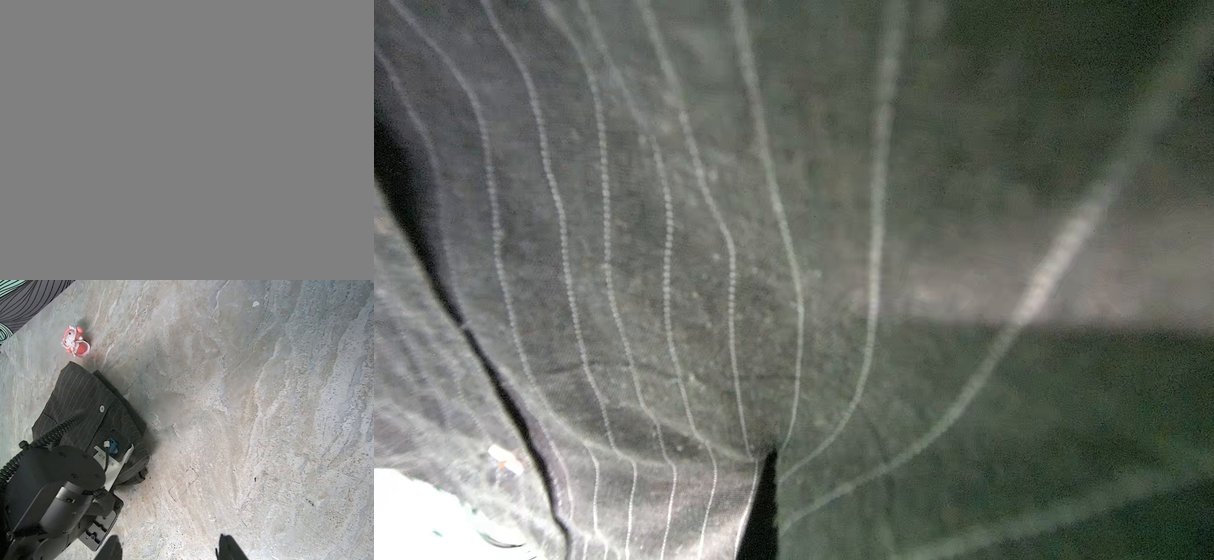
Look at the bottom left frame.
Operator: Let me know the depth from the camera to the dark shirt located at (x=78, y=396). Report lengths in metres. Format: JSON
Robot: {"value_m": 0.382}
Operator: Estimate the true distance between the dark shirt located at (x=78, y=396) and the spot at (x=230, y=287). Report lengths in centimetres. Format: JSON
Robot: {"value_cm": 29.5}
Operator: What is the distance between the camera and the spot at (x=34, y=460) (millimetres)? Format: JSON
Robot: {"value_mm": 170}
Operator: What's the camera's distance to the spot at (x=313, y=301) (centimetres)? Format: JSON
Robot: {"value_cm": 27.5}
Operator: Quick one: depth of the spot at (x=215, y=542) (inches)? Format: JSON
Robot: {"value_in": 11.8}
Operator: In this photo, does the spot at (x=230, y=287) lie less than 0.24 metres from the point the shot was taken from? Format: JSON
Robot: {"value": false}
